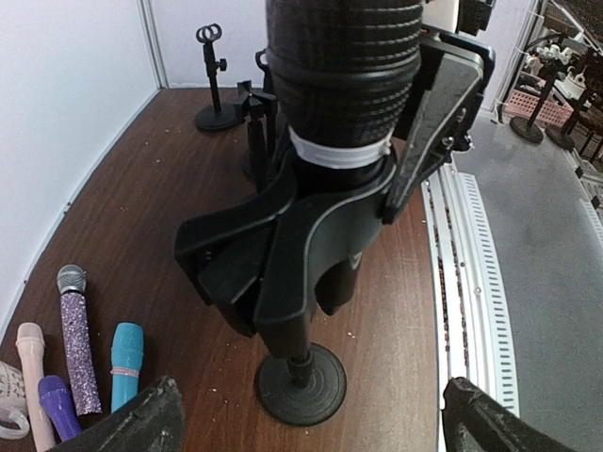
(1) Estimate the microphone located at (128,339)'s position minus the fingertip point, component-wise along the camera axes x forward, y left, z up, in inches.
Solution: (10.1, 9.3, -3.2)
